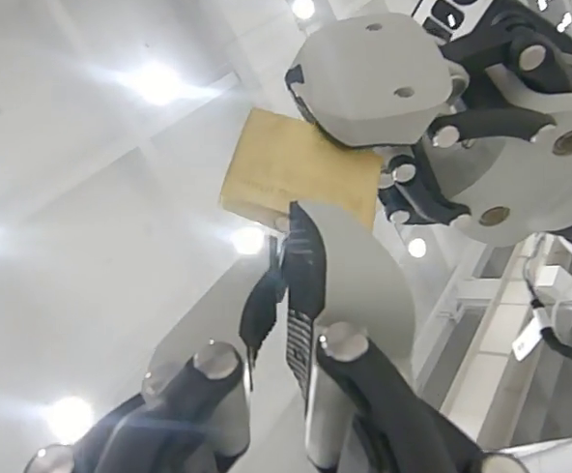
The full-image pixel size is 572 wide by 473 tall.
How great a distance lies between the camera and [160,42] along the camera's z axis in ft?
11.352

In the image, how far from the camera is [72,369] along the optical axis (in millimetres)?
2958

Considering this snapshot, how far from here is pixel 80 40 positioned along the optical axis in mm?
3074

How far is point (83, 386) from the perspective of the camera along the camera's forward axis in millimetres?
2997

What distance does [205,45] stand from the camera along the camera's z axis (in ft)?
12.171

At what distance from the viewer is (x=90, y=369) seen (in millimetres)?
3026

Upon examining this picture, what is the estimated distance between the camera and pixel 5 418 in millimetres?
2693
